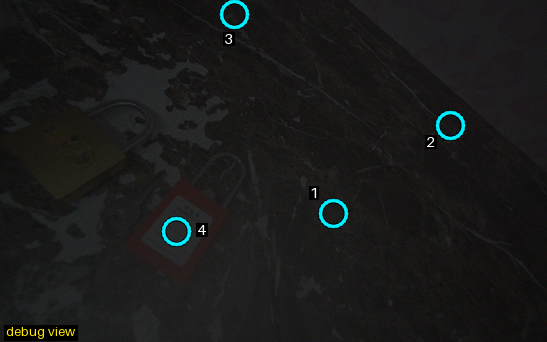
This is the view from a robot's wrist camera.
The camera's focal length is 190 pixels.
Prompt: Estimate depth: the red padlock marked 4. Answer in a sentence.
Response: Relative to the camera, the red padlock marked 4 sits at a depth of 11 centimeters.

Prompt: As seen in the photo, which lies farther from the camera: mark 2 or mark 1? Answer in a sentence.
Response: Between mark 1 and mark 2, the one that lies farther from the camera is mark 2.

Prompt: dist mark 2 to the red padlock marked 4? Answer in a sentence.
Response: The 3D distance between mark 2 and the red padlock marked 4 comes to 45 centimeters.

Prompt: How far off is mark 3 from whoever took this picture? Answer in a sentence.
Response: In this image, the depth of mark 3 is roughly 24 centimeters.

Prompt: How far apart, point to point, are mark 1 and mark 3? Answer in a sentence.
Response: In the real scene, mark 1 and mark 3 are separated by 25 centimeters, point to point.

